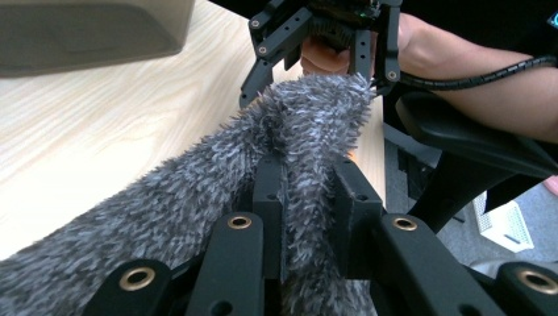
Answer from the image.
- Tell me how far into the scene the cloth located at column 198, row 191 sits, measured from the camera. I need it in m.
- Depth: 0.100 m.
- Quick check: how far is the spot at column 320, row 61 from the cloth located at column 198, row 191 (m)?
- Best guess: 0.187 m.
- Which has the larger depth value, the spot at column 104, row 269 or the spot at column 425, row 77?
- The spot at column 425, row 77, by depth.
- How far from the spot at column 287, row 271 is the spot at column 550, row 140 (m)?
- approx 0.433 m
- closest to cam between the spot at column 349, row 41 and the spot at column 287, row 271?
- Should be the spot at column 287, row 271.
